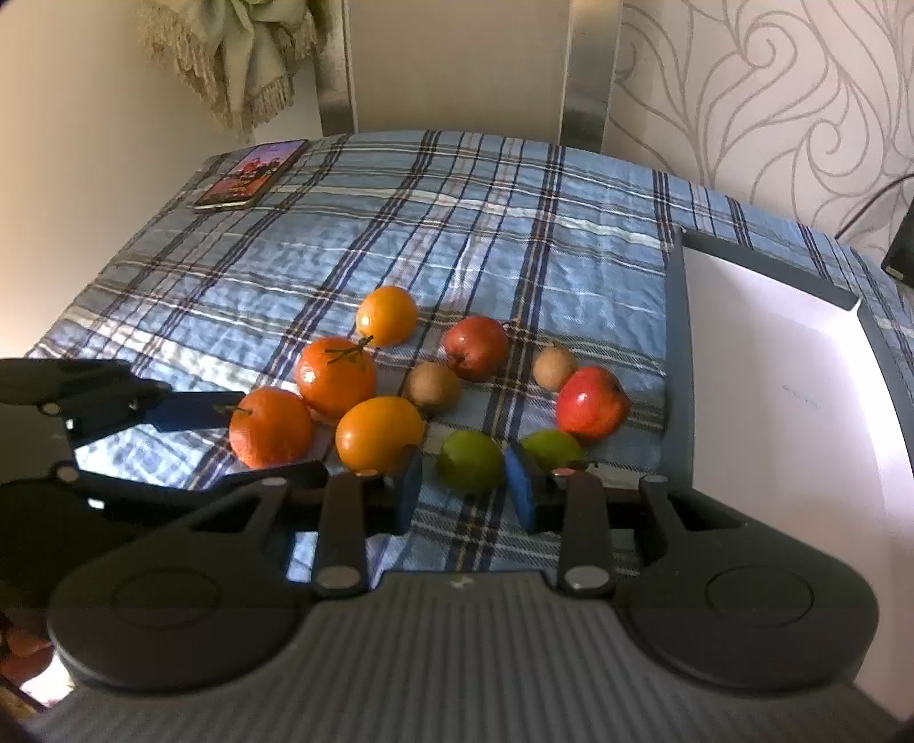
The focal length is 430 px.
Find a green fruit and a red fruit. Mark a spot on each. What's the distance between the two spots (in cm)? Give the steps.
Green fruit: pixel (471, 463), depth ≈ 15.8 cm
Red fruit: pixel (592, 406), depth ≈ 17.1 cm
Offset across the image ≈ 5.4 cm
Depth offset = 17.1 - 15.8 = 1.3 cm
Distance = sqrt(offset across the image^2 + depth offset^2) = sqrt(5.4^2 + 1.3^2) = 5.6 cm
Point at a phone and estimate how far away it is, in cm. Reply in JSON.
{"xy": [243, 187], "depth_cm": 37.1}
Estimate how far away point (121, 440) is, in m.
0.172
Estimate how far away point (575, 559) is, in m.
0.061
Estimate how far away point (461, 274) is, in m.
0.275
